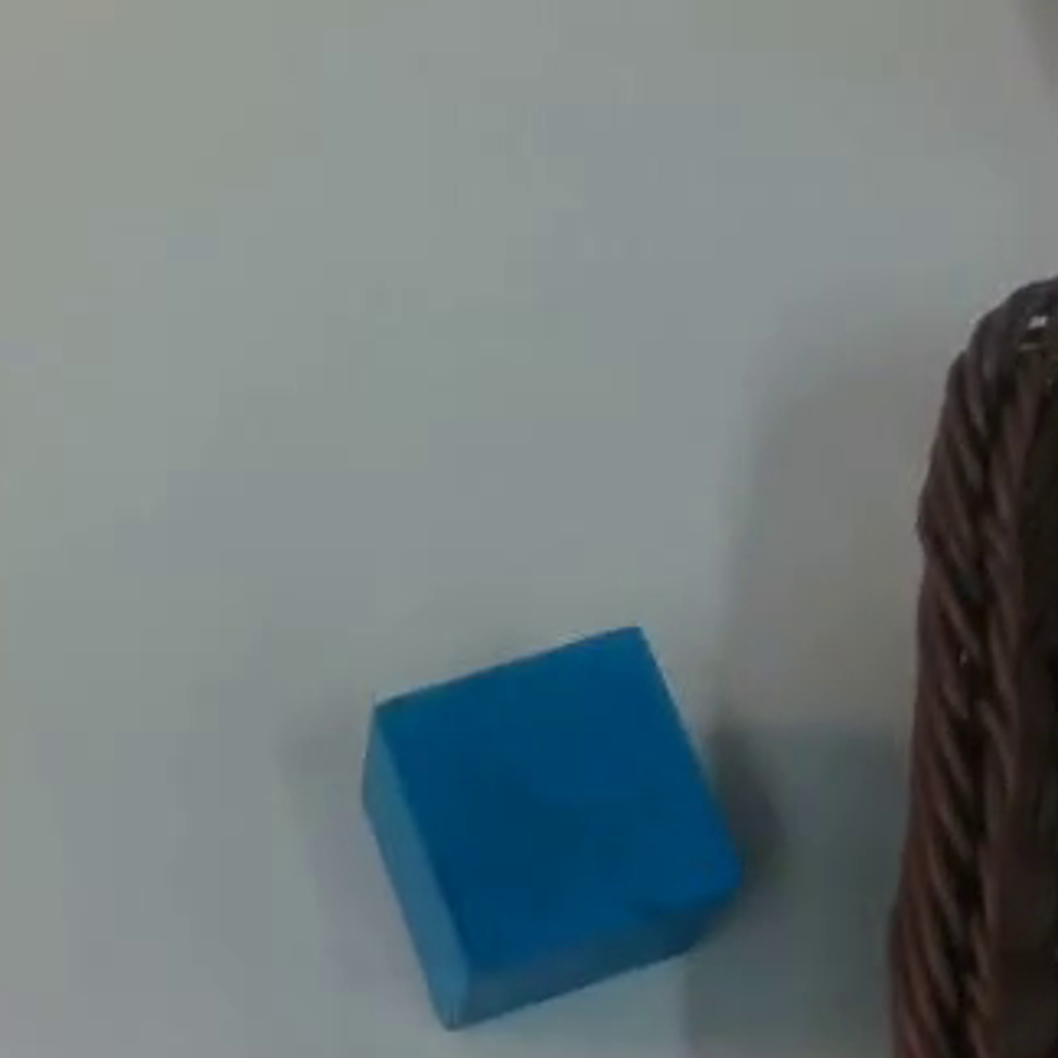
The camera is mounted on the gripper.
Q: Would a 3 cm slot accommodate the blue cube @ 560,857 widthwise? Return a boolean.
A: False
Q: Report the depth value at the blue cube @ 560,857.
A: The distance from the camera to the blue cube @ 560,857 is 32.5 cm.
